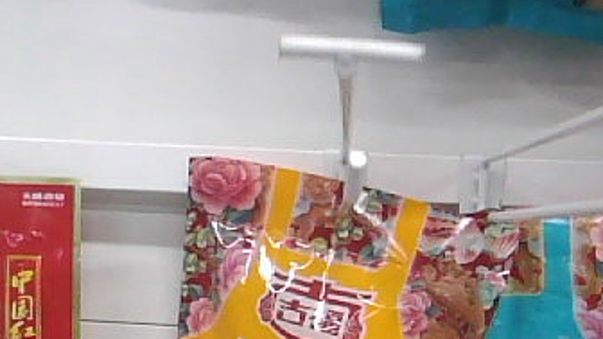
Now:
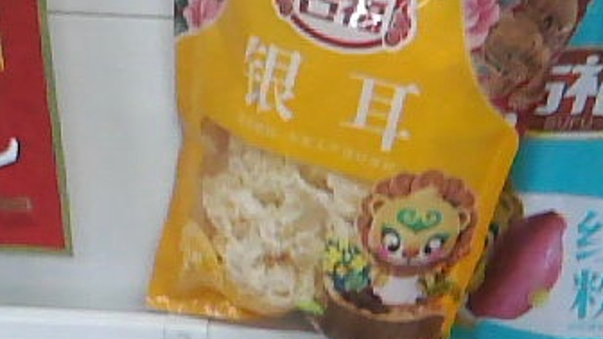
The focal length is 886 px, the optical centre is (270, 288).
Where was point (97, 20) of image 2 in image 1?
[116, 328]
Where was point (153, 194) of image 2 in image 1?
out of view
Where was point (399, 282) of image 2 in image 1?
out of view
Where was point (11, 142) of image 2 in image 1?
out of view
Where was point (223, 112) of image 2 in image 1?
out of view
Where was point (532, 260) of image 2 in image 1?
out of view
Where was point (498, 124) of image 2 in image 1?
out of view
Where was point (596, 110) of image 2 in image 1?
out of view
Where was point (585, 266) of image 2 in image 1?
out of view
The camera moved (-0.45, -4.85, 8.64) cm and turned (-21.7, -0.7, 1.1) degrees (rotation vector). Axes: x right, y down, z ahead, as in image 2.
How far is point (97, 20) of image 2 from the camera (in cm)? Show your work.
Same point in image 1: (116, 328)
Lens distortion: small
With the camera's turn undone = (116, 328) rotated by (21.7, 0.7, -1.1) degrees = (116, -16)
Shift in y = -16 - 20 = -36 px
Pixels from centre = -16 - 288 = -304 px
Depth = (focal length * move down - pixels from centre * move ahead) / shift = (886 * (-4.85) - (-304) * 8.64) / (-36) = (-4297.1 - (-2626.56)) / (-36) = -1670.54 / (-36) = 46.4 cm
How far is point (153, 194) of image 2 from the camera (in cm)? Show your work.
Same point in image 1: out of view, so can't triangulate
Depth ≈ 51.5 cm
